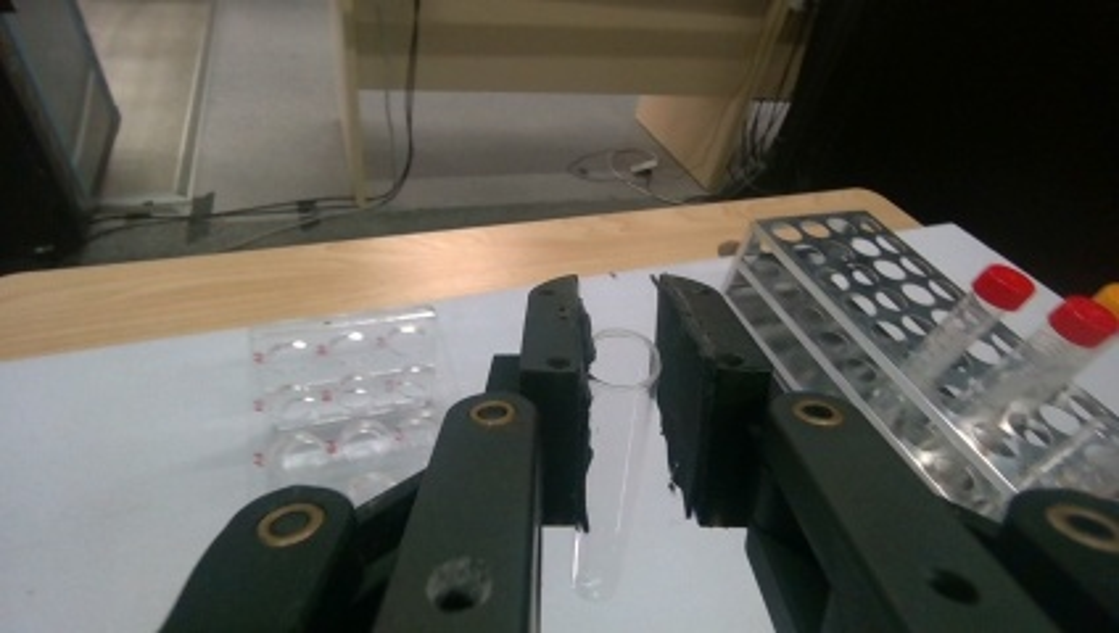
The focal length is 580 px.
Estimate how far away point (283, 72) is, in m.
2.185
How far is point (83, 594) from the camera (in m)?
0.223
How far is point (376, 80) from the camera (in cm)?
138.3
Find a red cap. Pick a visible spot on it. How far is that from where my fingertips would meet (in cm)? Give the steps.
Where the fingertips would meet: at (609, 327), depth ≈ 11.2 cm
Red cap: at (1083, 320), depth ≈ 23.4 cm
Ahead = object depth - fingertip depth = 23.4 - 11.2 = 12.2 cm
Right of the fingertips ≈ 20.6 cm
Down from the fingertips ≈ -0.1 cm
Distance = √(ahead² + right² + down²) = √(12.2² + 20.6² + (-0.1)²) = 23.9 cm
